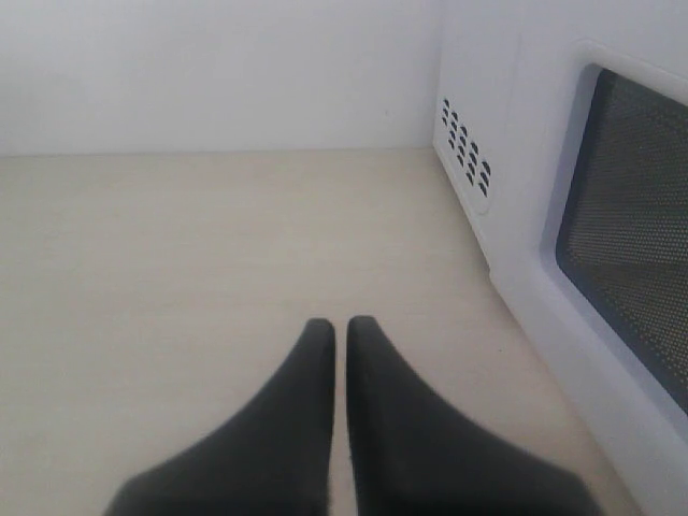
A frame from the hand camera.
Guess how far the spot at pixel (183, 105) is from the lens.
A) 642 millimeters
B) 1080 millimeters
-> A) 642 millimeters
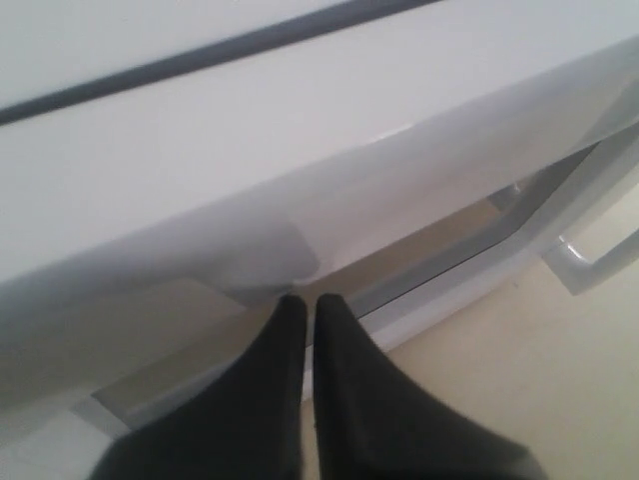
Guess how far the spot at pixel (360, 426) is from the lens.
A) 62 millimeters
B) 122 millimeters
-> A) 62 millimeters
